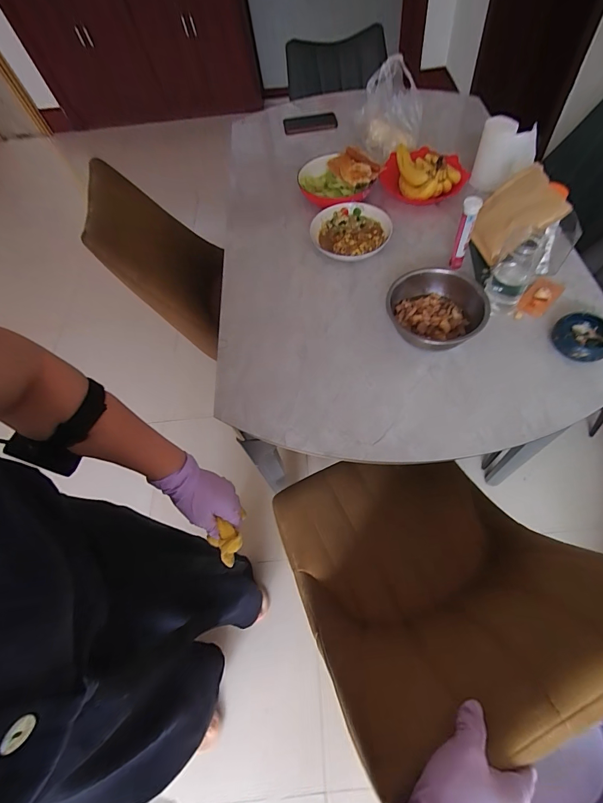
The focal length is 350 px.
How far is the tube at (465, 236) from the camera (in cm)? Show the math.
Opposite edges: (475, 195), (450, 268)
Actual span ≈ 15.9 cm
Span in pixels = √((475 - 450)² + (268 - 195)²) = 77 px
Distance from the camera = focal length · actual span / span in pixels = 350 · 15.9 / 77 = 72.3 cm
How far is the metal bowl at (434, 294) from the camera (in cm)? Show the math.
Opposite edges: (386, 308), (490, 308)
Actual span ≈ 20.0 cm
Span in pixels = 490 - 386 = 104 px
Distance from the camera = focal length · actual span / span in pixels = 350 · 20.0 / 104 = 67.3 cm
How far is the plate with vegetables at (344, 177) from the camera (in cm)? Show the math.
Opposite edges: (300, 191), (378, 164)
Actual span ≈ 21.2 cm
Span in pixels = √((378 - 300)² + (191 - 164)²) = 83 px
Distance from the camera = focal length · actual span / span in pixels = 350 · 21.2 / 83 = 89.4 cm
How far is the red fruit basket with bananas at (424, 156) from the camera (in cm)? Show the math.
Opposite edges: (379, 175), (469, 175)
Actual span ≈ 22.8 cm
Span in pixels = 469 - 379 = 90 px
Distance from the camera = focal length · actual span / span in pixels = 350 · 22.8 / 90 = 88.7 cm
